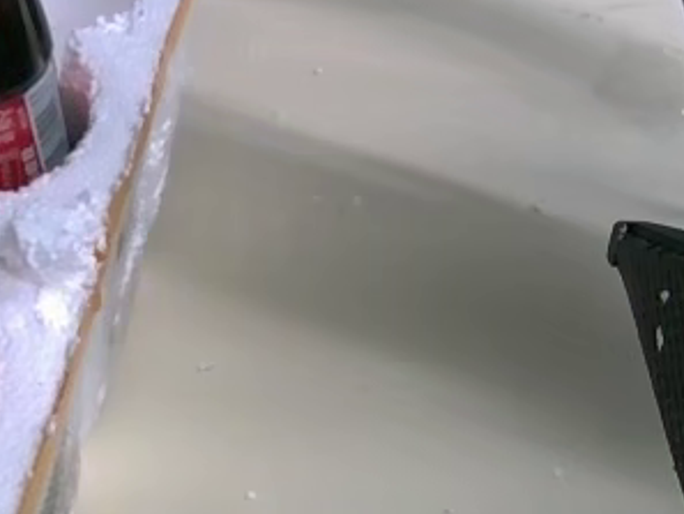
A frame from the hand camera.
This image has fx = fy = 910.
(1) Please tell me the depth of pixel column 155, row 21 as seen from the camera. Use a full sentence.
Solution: In camera coordinates, pixel column 155, row 21 has a depth of 261 mm.
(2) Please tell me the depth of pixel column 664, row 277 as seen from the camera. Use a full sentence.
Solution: In camera coordinates, pixel column 664, row 277 has a depth of 98 mm.
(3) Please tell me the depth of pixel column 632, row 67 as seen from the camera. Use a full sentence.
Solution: In camera coordinates, pixel column 632, row 67 has a depth of 480 mm.
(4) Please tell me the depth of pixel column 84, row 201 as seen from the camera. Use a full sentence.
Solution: In camera coordinates, pixel column 84, row 201 has a depth of 208 mm.
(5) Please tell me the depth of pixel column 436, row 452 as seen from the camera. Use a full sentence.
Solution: In camera coordinates, pixel column 436, row 452 has a depth of 292 mm.
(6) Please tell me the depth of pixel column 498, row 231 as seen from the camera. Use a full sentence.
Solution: In camera coordinates, pixel column 498, row 231 has a depth of 369 mm.
